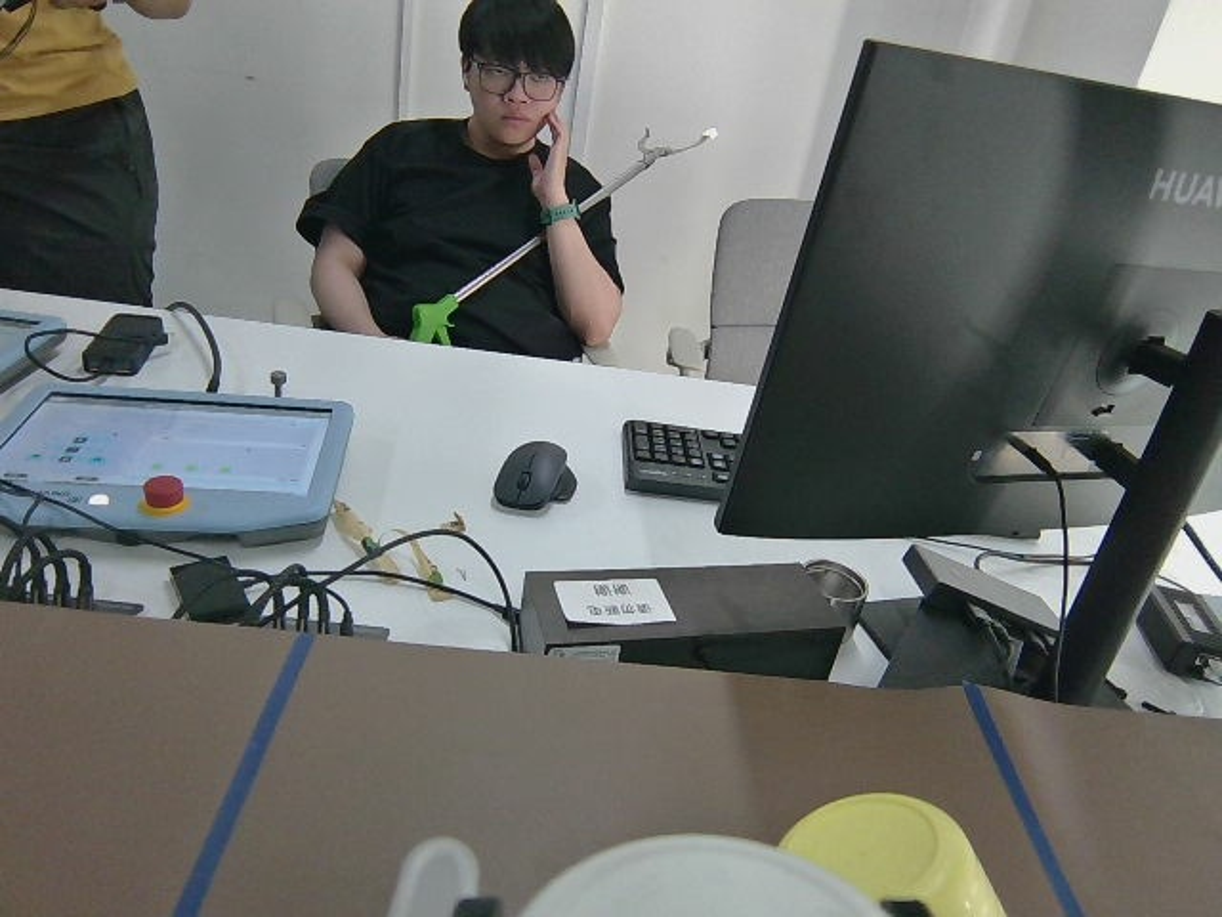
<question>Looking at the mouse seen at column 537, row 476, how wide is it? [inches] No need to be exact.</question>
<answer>3 in</answer>
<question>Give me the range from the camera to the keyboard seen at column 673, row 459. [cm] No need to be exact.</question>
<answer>94 cm</answer>
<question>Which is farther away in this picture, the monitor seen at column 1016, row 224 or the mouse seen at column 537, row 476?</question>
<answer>the mouse</answer>
